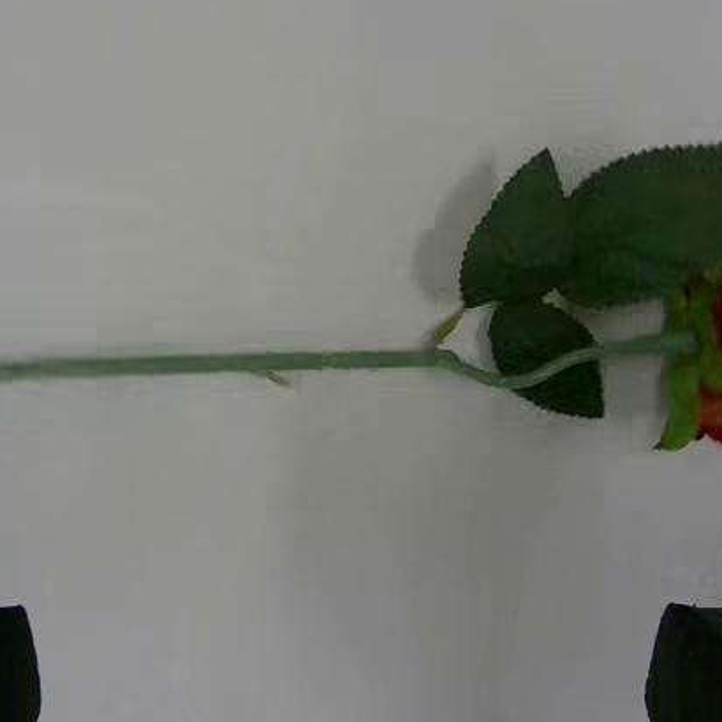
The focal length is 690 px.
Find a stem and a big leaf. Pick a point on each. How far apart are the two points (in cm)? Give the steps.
Stem: pixel (270, 365), depth ~ 23.4 cm
Big leaf: pixel (650, 224), depth ~ 20.9 cm
Offset across the image ~ 12.7 cm
Depth offset = 23.4 - 20.9 = 2.5 cm
Straight-line distance = sqrt(offset across the image**2 + depth offset**2) = sqrt(12.7**2 + 2.5**2) = 12.9 cm
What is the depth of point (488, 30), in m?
0.228
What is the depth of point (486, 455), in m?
0.252
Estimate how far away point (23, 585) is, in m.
0.233
